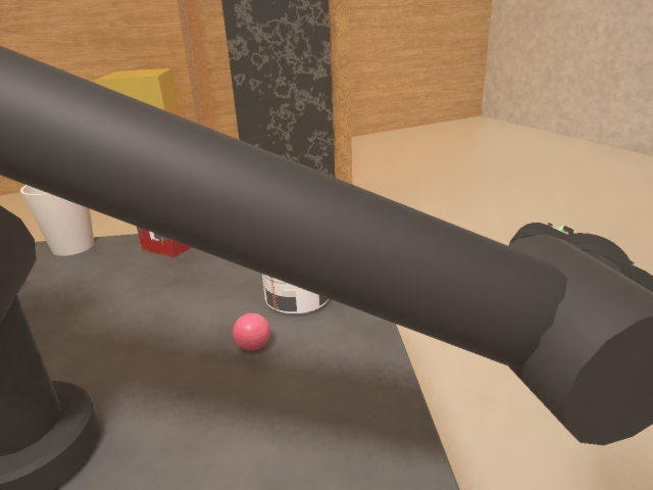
Compute the depth of the ball at <251, 332> in camera coordinates. Answer in cm.
49.8 cm.

Depth of the cup at <60, 222> from the viewer, in cm?
71.9 cm.

Point <594, 450> is it farther from camera than point <479, 229>? Write 1 for yes and 0 for no.
0

What's the camera depth reading for point <643, 384>, in cm?
24.2 cm.

What's the distance from my viewpoint to point <332, 145>, in cm?
250.9 cm.

Which lies at the greater depth: point <559, 205> or point <199, 149>?
Point <559, 205>.

What depth would a depth sensor at the camera report for point <68, 396>, in cm?
42.0 cm.

